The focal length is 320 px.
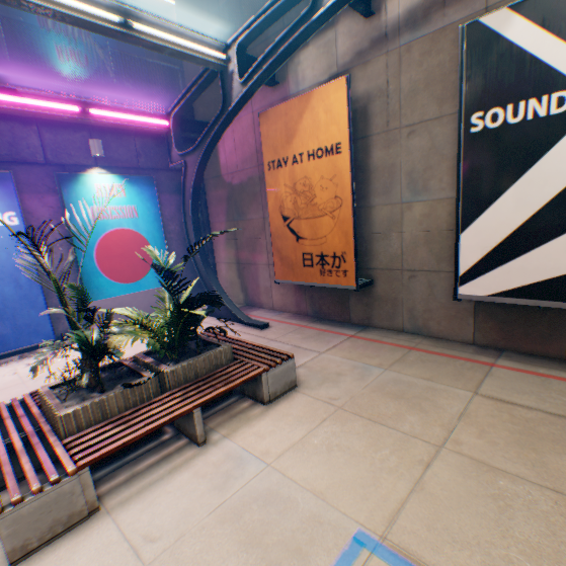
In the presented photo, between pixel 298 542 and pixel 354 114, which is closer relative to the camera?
pixel 298 542

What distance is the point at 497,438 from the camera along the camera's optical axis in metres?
3.86

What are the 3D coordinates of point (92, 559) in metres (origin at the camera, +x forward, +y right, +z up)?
(2.93, -1.74, -2.53)

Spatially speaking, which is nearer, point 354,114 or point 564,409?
point 564,409

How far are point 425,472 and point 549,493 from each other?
1.13m

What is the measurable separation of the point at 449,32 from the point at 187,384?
755 centimetres

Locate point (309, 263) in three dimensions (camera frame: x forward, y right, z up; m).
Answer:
(8.18, 0.68, 0.47)

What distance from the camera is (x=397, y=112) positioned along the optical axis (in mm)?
6824

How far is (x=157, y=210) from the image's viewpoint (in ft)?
35.2

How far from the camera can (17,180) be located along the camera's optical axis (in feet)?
27.4

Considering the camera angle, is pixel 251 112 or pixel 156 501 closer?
pixel 156 501

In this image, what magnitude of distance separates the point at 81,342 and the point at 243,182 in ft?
25.0

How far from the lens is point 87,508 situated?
11.0 feet

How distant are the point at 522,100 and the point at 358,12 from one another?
3904 mm

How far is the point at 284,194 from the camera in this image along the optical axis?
8318mm

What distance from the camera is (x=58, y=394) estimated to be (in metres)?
4.41

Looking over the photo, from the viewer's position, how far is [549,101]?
14.8 ft

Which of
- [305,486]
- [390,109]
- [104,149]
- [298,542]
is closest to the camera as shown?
[298,542]

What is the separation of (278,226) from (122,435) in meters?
6.17

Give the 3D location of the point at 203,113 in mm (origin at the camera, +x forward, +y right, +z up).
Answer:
(11328, -2699, 5726)

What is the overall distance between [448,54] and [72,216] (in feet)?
31.5

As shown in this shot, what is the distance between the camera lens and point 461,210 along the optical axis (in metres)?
5.54

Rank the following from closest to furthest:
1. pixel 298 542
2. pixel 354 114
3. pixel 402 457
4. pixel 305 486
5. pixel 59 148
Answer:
1. pixel 298 542
2. pixel 305 486
3. pixel 402 457
4. pixel 354 114
5. pixel 59 148
